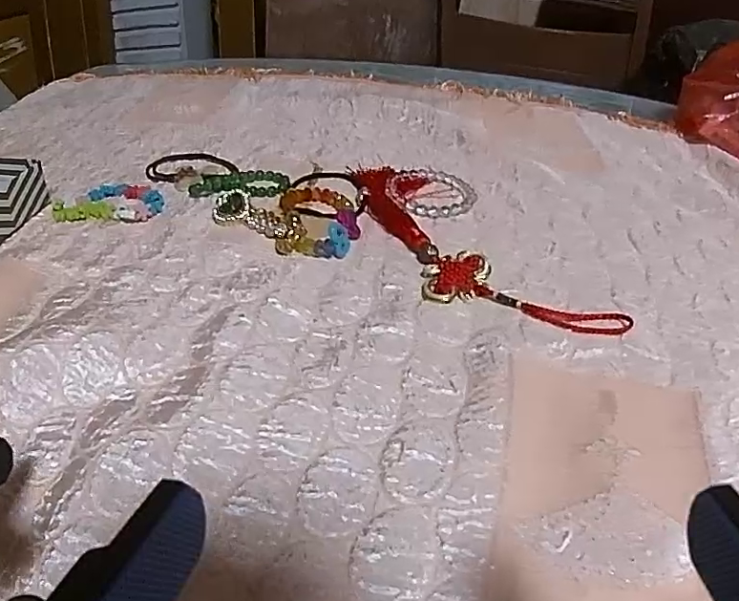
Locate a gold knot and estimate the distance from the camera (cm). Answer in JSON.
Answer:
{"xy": [459, 273], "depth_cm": 33.3}

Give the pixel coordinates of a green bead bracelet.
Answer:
[240, 184]

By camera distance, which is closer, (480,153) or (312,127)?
(480,153)

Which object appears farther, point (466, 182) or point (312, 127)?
point (312, 127)

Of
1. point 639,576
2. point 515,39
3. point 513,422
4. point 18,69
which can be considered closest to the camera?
point 639,576

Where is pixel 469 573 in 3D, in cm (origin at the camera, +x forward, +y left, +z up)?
(18.9, -3.3, -9.7)

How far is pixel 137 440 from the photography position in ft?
0.775

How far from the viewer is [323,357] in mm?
280

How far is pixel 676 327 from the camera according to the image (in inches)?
11.64

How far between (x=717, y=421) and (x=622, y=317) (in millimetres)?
82

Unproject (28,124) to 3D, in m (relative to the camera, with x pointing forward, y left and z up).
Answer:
(0.570, 0.397, 0.201)

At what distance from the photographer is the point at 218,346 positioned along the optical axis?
0.285 m

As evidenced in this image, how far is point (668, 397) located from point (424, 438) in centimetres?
12.3

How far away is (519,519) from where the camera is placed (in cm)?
20.7

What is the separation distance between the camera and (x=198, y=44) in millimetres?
1218

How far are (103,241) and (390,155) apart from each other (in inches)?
9.15

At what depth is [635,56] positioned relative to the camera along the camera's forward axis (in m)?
0.899

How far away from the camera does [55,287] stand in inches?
12.84

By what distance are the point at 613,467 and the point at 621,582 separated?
0.054 m
